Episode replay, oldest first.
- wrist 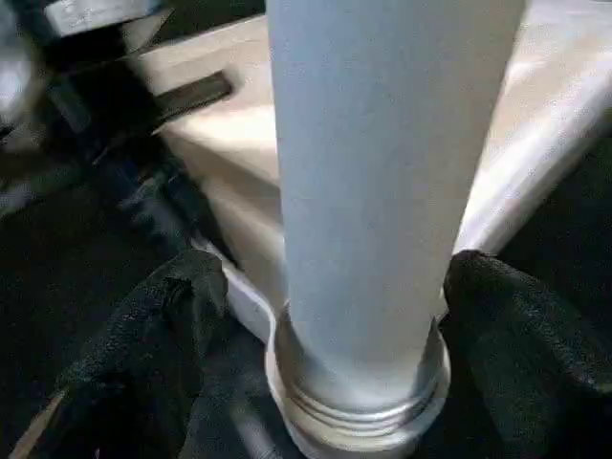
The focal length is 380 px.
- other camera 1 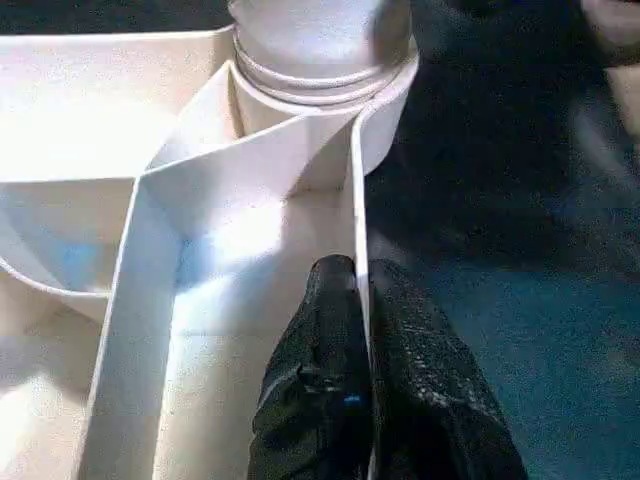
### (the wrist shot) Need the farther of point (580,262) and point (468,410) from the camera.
point (580,262)

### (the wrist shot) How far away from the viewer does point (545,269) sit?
~0.185 meters

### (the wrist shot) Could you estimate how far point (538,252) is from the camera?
~0.193 meters

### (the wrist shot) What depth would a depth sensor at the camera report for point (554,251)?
~0.194 meters

